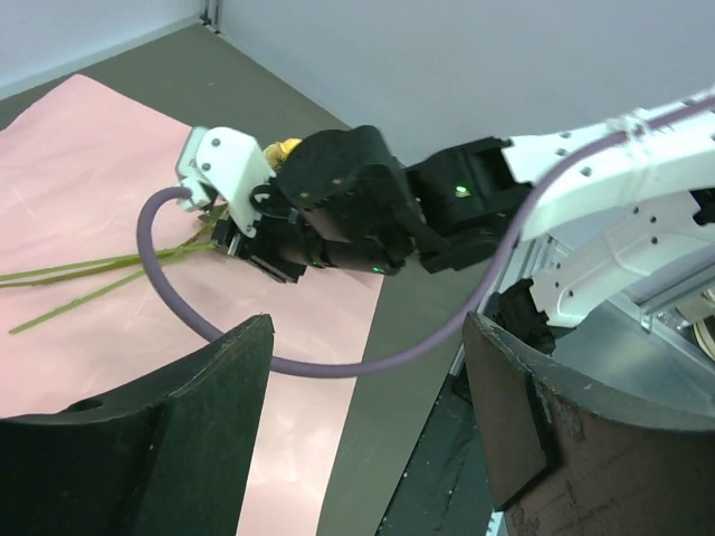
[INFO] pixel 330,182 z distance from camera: 260 millimeters
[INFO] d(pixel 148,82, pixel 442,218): 615 millimeters
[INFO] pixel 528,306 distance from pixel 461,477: 221 millimeters
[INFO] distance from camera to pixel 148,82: 689 millimeters
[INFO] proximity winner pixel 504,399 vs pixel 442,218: Pixel 504,399
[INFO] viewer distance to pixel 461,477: 523 millimeters
